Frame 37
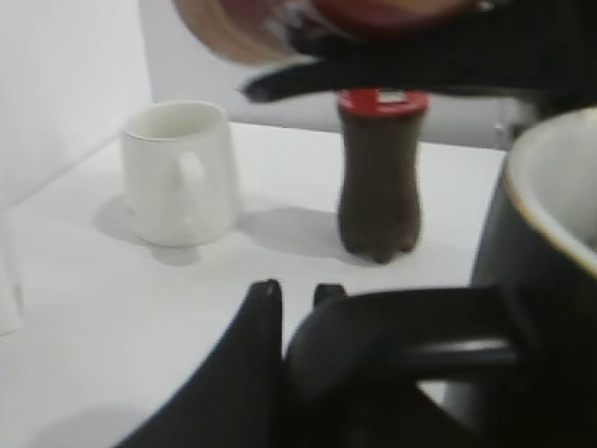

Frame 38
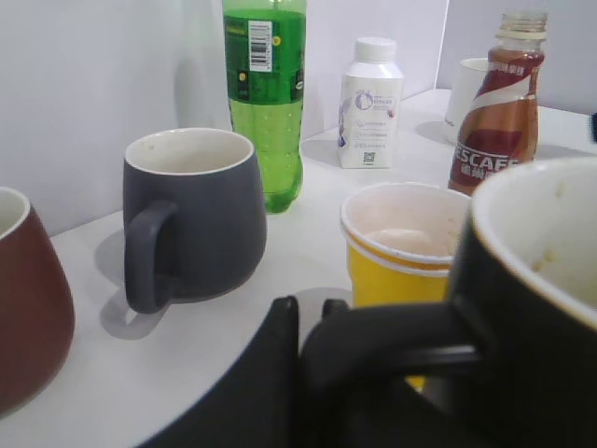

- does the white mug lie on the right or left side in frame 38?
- right
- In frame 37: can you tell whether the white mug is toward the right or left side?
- left
